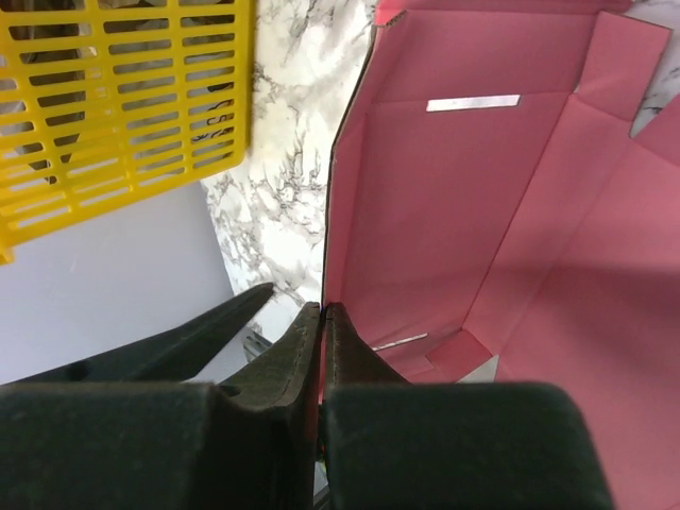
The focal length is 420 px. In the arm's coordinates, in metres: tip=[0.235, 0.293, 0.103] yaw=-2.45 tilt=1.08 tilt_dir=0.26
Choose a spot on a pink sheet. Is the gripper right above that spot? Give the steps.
Pink sheet: pixel (511, 233)
Spot straight below the gripper: (449, 268)
Error right in the image ~ 0.008 m
Error up in the image ~ 0.013 m
Image right, in the arm's axes = (cos(yaw), sin(yaw)) = (cos(-2.45), sin(-2.45)) = (-0.770, -0.638)
Image up, in the arm's axes = (-sin(yaw), cos(yaw)) = (0.638, -0.770)
Move = error right * image right + error up * image up = 0.008 * (-0.770, -0.638) + 0.013 * (0.638, -0.770) = (0.002, -0.015) m
Target = tip + move = (0.235, 0.293) + (0.002, -0.015) = (0.237, 0.278) m
Length of the move = sqrt(0.002**2 + (-0.015)**2) = 0.015 m
Lined up (within 0.02 m)? 0.015 < 0.02, so yes
